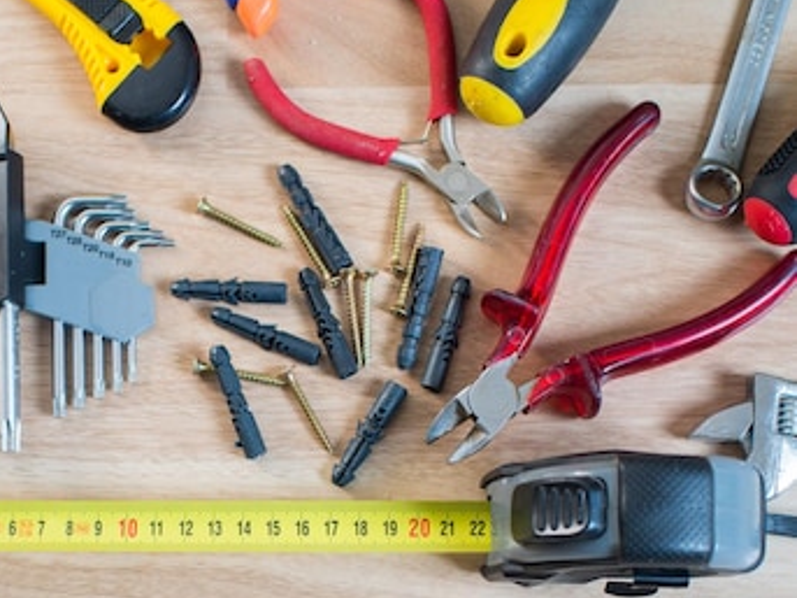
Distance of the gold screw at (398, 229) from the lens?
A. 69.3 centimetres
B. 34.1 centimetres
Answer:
A
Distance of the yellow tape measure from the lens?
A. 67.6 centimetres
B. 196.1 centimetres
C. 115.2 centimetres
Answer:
A
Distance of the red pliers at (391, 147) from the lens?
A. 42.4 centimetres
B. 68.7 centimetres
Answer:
B
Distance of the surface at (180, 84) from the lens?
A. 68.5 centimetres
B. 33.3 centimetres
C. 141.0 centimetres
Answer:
A
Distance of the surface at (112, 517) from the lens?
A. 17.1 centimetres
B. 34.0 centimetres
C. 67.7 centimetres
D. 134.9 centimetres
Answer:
C
